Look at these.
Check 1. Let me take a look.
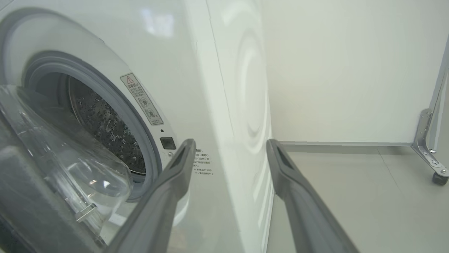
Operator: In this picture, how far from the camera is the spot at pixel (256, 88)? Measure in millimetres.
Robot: Roughly 443 mm from the viewpoint.
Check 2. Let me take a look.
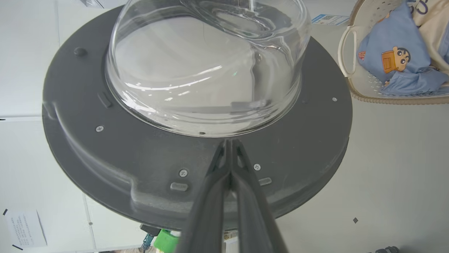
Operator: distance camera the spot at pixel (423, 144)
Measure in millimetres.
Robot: Looks like 401 mm.
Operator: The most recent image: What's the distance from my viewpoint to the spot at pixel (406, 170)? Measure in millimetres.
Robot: It's roughly 435 mm from the lens.
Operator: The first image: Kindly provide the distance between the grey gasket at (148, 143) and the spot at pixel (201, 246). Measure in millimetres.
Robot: 239 mm or so.
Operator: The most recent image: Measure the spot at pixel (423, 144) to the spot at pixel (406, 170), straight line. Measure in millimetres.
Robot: About 76 mm, straight-line.
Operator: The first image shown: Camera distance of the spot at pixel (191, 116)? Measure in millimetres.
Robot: 220 mm, roughly.
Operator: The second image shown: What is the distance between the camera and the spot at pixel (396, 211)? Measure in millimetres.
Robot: 443 mm or so.
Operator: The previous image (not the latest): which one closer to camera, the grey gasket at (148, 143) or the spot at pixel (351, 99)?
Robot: The grey gasket at (148, 143) is closest.
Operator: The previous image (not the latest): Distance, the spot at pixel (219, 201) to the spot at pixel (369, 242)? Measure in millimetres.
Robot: About 534 mm.
